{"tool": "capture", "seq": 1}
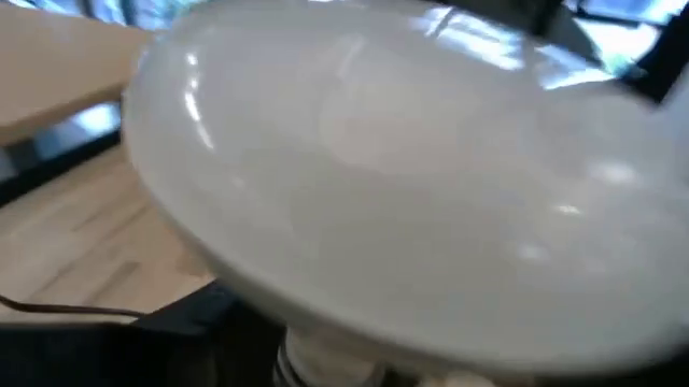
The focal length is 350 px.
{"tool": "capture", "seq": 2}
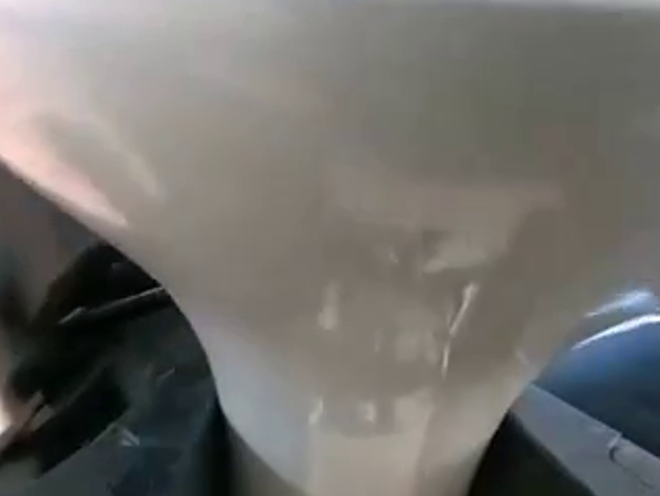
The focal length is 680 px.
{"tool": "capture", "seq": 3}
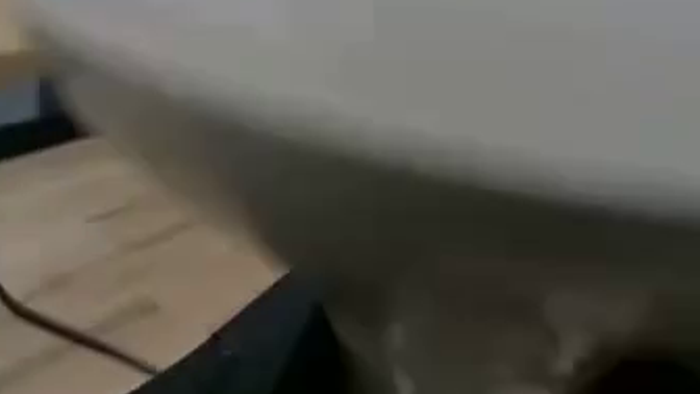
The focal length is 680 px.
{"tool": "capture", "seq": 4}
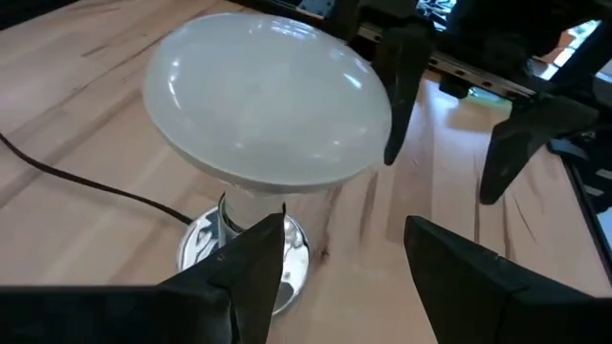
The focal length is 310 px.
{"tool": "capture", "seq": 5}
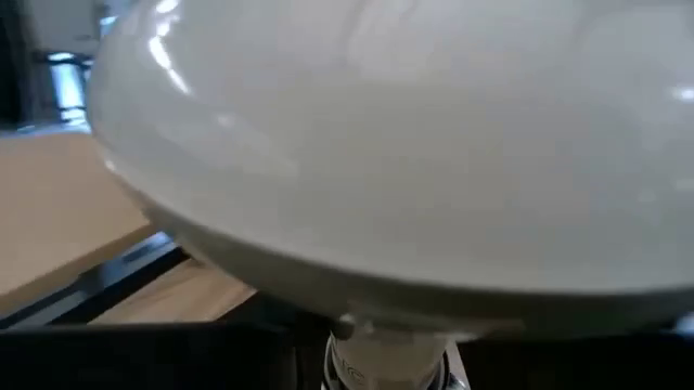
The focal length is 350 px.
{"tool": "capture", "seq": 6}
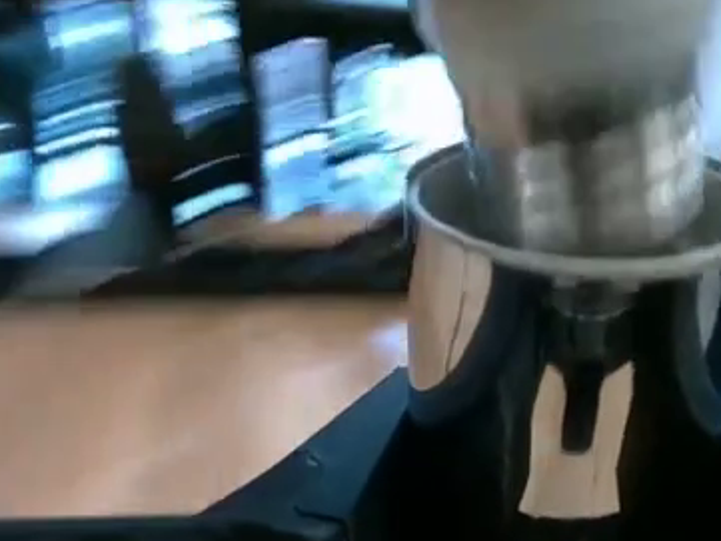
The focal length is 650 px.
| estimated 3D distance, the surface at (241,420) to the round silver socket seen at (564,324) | 0.377 meters. |
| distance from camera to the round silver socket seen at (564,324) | 0.060 meters. |
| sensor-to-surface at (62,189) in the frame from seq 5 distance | 0.710 meters. |
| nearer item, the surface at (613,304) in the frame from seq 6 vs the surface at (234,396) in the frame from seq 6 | The surface at (613,304) in the frame from seq 6. |
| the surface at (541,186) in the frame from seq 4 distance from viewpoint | 0.386 meters. |
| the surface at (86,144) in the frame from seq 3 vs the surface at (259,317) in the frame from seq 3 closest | The surface at (259,317) in the frame from seq 3. |
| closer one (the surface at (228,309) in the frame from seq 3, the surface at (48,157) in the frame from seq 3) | The surface at (228,309) in the frame from seq 3. |
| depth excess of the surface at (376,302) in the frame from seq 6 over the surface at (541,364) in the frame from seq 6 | 0.481 meters. |
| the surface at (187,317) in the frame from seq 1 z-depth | 0.062 meters. |
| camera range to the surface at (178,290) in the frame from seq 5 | 0.567 meters. |
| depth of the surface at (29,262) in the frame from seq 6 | 0.567 meters. |
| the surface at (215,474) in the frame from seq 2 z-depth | 0.078 meters. |
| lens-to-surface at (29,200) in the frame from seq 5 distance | 0.649 meters. |
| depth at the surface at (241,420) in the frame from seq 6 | 0.415 meters. |
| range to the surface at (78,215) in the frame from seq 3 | 0.518 meters. |
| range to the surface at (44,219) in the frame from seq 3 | 0.503 meters. |
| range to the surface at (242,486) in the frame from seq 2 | 0.083 meters. |
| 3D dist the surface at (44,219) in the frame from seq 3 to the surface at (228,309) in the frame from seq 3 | 0.155 meters. |
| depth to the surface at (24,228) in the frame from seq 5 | 0.558 meters. |
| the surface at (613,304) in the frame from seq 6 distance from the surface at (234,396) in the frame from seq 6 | 0.401 meters. |
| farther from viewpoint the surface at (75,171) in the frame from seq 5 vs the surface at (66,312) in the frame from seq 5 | The surface at (75,171) in the frame from seq 5. |
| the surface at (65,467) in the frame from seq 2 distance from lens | 0.065 meters. |
